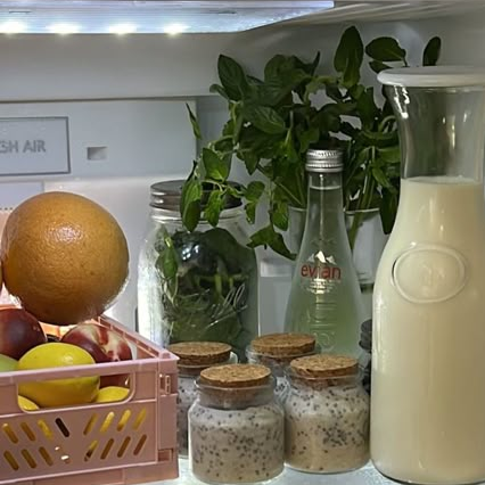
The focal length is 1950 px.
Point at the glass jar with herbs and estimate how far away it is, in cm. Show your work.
Pixel: (197, 276)
Opposite edges: (172, 180), (240, 358)
Span in pixels = √((240 − 172)² + (358 − 180)²) = 191 px
Physical span ≈ 13.9 cm
Distance = focal length × physical span ÷ span in pixels = 1950 × 13.9 ÷ 191 = 141.9 cm
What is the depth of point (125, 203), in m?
1.559
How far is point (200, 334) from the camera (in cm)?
142.6
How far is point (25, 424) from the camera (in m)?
1.257
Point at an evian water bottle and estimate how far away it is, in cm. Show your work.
Pixel: (326, 263)
Opposite edges: (321, 149), (328, 352)
Span in pixels = √((328 − 321)² + (352 − 149)²) = 203 px
Physical span ≈ 14.9 cm
Distance = focal length × physical span ÷ span in pixels = 1950 × 14.9 ÷ 203 = 143.1 cm
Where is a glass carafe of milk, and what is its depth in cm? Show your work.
Pixel: (440, 289)
Opposite edges: (436, 484), (443, 67)
Span in pixels = √((443 − 436)² + (484 − 67)²) = 417 px
Physical span ≈ 27.7 cm
Distance = focal length × physical span ÷ span in pixels = 1950 × 27.7 ÷ 417 = 129.5 cm
